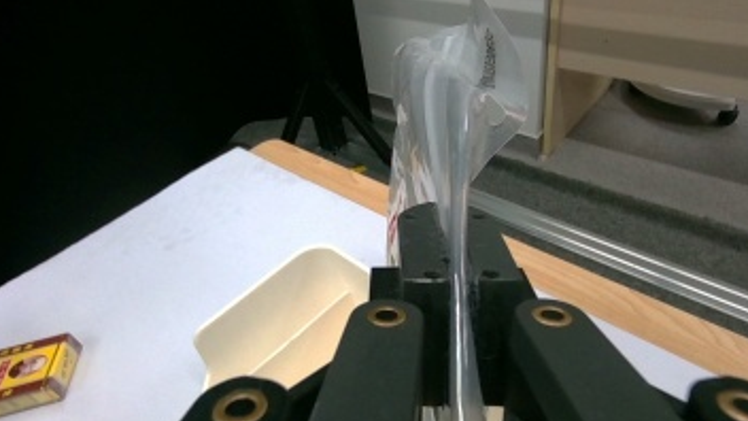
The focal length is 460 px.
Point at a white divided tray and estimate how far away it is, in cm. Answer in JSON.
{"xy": [270, 334], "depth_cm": 37.9}
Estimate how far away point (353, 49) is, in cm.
152.9
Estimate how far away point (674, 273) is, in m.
1.138
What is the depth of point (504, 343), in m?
0.078
